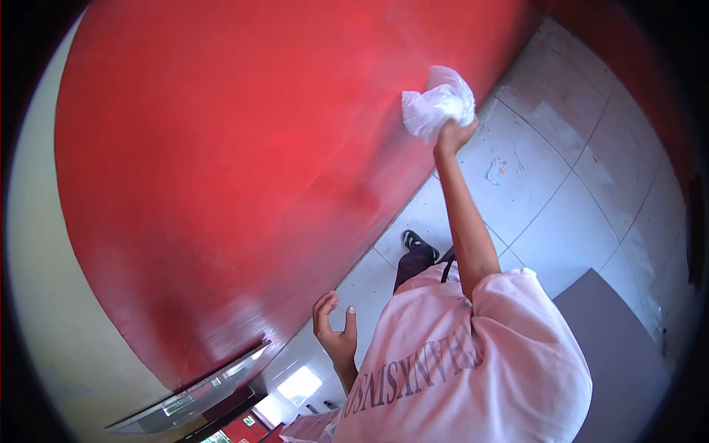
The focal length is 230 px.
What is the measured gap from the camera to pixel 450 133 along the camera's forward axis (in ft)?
1.228

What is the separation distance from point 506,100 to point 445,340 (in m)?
1.234

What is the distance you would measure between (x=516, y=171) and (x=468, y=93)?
0.850m

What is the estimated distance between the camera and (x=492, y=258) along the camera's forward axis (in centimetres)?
31.7

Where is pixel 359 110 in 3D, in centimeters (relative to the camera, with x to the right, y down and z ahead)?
(0.8, -20.2, 34.4)

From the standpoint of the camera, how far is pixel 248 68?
282mm

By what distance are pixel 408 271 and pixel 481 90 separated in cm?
86.7

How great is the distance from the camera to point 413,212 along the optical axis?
1.276 meters

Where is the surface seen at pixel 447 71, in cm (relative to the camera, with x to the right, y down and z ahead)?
(18.5, -32.0, 34.7)

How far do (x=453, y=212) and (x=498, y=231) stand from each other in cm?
90.4

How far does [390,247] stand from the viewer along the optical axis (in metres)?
1.416

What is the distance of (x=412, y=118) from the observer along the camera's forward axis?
0.362 metres

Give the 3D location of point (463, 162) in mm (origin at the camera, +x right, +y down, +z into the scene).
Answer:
(578, -365, 1074)

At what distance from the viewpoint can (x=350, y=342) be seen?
355mm

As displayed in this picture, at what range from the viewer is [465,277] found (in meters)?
0.341

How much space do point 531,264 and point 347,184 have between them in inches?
46.22

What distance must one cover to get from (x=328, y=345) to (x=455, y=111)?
0.479 meters

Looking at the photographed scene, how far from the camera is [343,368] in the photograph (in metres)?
0.360
